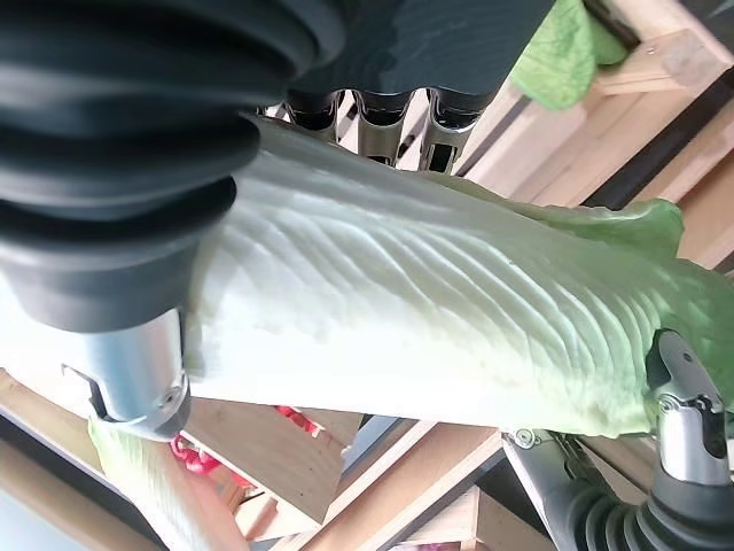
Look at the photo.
Question: From where this photo was taken, how far away is pixel (449, 113)? [cm] Digits only.
Answer: 11.8

Question: Report the point-to-point distance between pixel (449, 113) and pixel (327, 78). [cm] Digits only.
Answer: 5.4

Question: Estimate the distance that separates pixel (655, 339) and pixel (165, 434). [cm] Digits only.
Answer: 16.4

